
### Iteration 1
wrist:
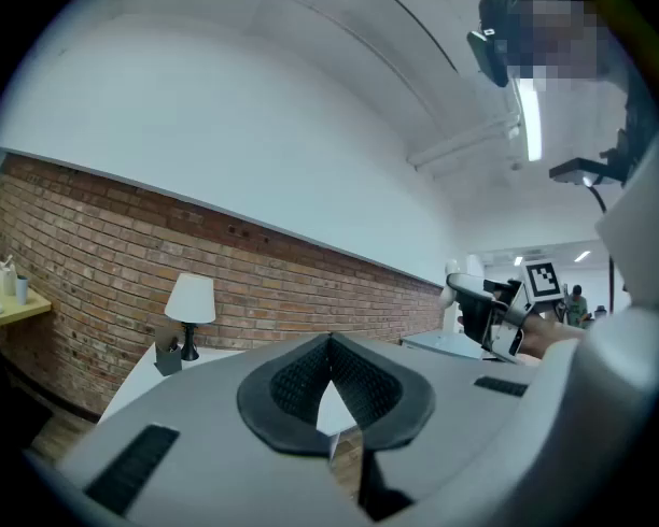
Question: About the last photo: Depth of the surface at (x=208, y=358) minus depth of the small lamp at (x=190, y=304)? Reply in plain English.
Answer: The surface at (x=208, y=358) is farther by 0.088 m.

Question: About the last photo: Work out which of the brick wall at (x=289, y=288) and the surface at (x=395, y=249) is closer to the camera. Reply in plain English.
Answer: The brick wall at (x=289, y=288) is closest.


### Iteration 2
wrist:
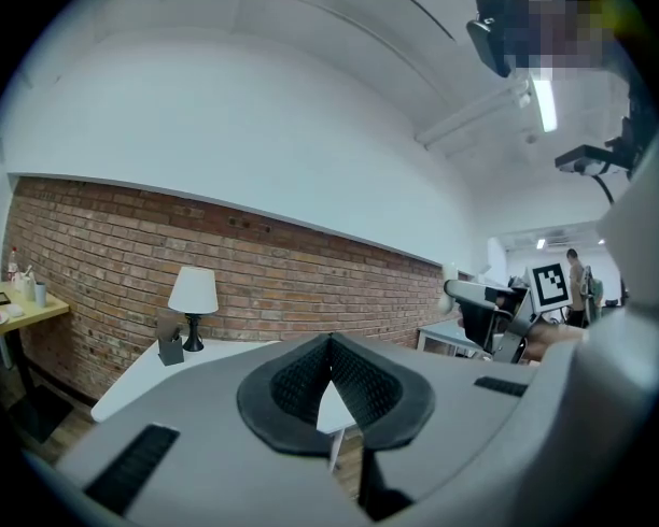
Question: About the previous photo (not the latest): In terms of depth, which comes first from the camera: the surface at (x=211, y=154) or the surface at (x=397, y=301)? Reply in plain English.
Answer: Closer: the surface at (x=211, y=154)

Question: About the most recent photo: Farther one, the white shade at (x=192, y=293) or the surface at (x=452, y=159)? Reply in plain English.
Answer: The surface at (x=452, y=159) sits farther back.


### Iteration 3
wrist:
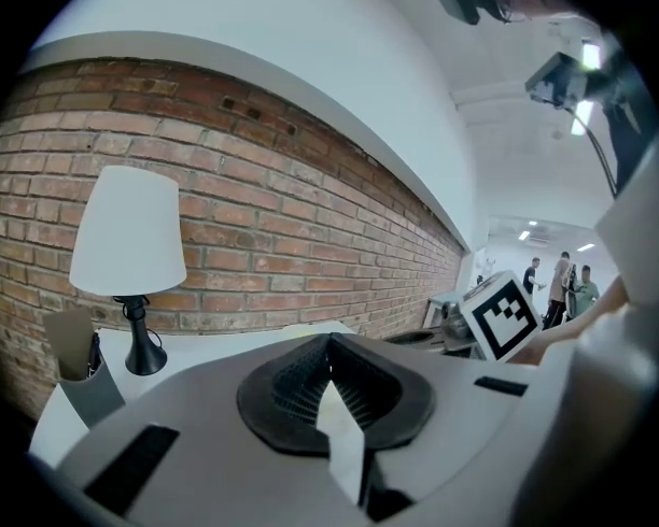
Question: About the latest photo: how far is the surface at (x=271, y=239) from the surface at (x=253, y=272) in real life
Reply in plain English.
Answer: approx 0.103 m

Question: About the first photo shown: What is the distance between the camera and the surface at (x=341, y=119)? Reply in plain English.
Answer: 1.016 m.

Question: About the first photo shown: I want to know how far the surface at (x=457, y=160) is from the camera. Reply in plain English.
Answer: Estimated at 1.690 m.

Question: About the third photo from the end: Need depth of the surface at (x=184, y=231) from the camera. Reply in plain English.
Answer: About 0.612 m from the camera.

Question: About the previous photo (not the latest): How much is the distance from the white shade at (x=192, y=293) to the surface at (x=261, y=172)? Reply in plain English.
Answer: Best guess: 0.608 m.

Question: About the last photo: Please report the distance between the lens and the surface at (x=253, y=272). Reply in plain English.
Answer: The depth is 0.421 m.

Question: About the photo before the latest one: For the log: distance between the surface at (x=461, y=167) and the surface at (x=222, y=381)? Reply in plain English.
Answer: It's about 3.334 m.

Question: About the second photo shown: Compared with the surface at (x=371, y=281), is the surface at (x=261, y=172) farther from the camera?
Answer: no

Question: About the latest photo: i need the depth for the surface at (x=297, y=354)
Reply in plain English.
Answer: Close to 0.083 m.

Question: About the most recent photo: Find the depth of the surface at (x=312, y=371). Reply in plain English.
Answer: Roughly 0.088 m from the viewpoint.

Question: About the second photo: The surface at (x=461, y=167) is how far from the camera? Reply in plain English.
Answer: It's 1.970 m away.

